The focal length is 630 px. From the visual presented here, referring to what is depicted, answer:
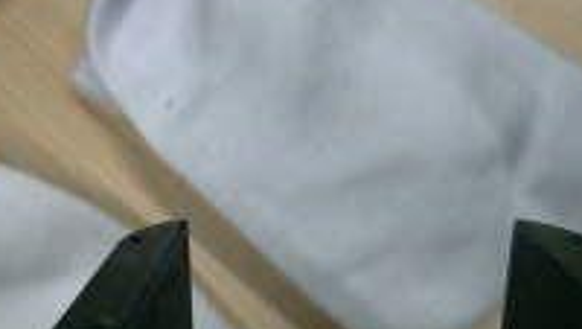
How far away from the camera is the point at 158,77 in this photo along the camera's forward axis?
0.150 m

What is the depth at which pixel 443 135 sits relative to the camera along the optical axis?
15.6 cm

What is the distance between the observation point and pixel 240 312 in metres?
0.147

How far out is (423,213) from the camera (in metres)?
0.151

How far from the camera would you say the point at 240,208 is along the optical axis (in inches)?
5.92

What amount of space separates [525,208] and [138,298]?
0.347 ft

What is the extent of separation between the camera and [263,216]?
15.2cm

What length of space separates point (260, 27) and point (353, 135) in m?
0.034

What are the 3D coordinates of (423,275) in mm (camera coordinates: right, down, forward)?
(31, 26, 147)

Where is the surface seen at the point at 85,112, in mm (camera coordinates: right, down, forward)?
(-52, -13, 164)

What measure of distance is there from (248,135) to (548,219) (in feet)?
0.242

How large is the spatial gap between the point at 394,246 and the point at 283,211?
0.028 m

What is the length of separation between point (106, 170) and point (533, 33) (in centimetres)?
11.2

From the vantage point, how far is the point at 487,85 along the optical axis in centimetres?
15.8

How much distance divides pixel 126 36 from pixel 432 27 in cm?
7.5

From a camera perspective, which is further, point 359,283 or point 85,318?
point 359,283

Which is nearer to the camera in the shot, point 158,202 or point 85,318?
point 85,318

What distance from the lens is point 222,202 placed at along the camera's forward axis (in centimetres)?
15.0

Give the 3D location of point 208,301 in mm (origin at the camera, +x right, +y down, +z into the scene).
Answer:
(-20, 33, 149)

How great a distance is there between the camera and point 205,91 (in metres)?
0.151
